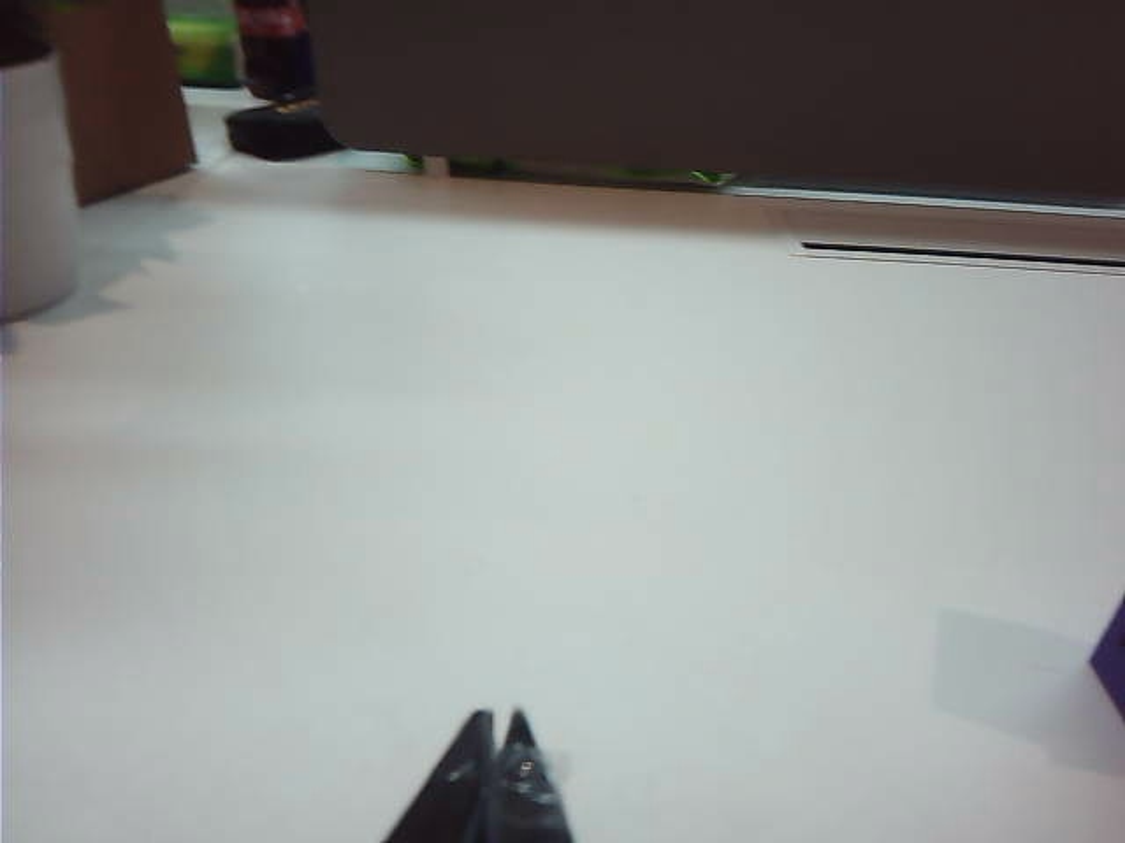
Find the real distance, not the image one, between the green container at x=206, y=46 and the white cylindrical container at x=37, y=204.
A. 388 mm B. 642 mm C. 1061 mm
B. 642 mm
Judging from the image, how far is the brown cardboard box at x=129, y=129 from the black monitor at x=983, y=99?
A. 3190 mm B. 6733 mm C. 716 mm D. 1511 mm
C. 716 mm
